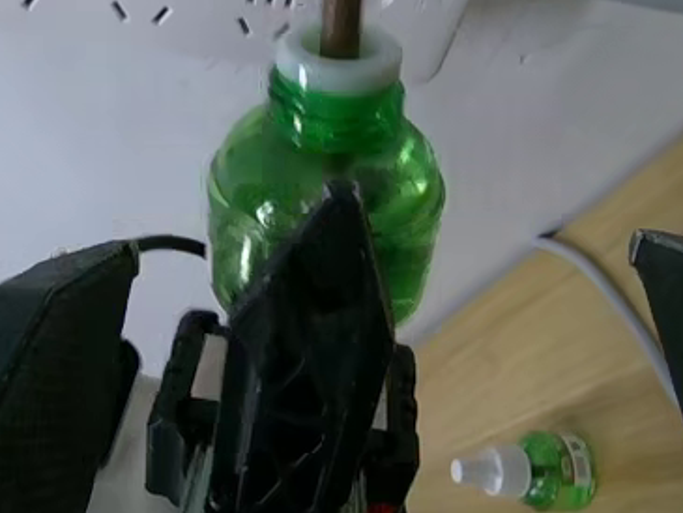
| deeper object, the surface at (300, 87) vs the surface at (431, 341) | surface at (431, 341) |
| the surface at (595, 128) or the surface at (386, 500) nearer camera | surface at (386, 500) |
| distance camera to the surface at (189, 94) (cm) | 33.2 |
